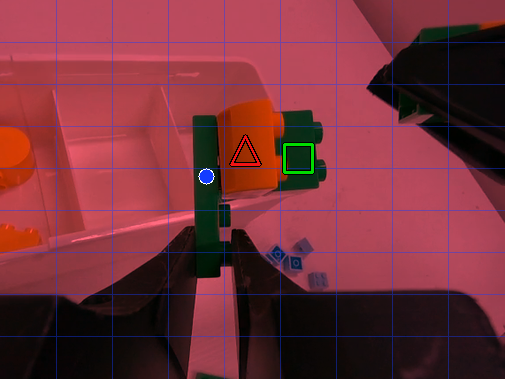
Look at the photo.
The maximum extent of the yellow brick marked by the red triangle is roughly 31 mm.
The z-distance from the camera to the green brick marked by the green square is 129 mm.
